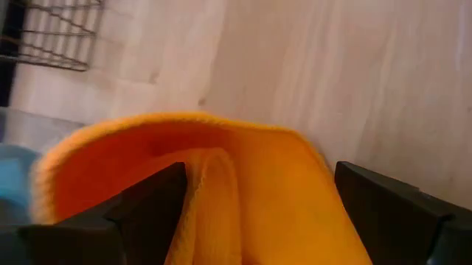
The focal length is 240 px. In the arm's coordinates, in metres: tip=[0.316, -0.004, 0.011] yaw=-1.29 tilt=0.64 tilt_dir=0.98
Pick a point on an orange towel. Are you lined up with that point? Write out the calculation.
Orange towel: at (264, 216)
Going straight down, the gripper lands at: (272, 175)
Gap right in the image ≈ -0.005 m
Gap up in the image ≈ -0.022 m
Image right, in the arm's axes = (cos(yaw), sin(yaw)) = (cos(-1.29), sin(-1.29)) = (0.277, -0.961)
Image up, in the arm's axes = (-sin(yaw), cos(yaw)) = (0.961, 0.277)
Move = gap right * image right + gap up * image up = -0.005 * (0.277, -0.961) + (-0.022) * (0.961, 0.277) = (-0.023, -0.001) m
Goal = tip + move = (0.316, -0.004) + (-0.023, -0.001) = (0.293, -0.005) m
Distance to move = sqrt((-0.023)^2 + (-0.001)^2) = 0.023 m
Lined up (within 0.02 m)? 0.023 >= 0.02, so no
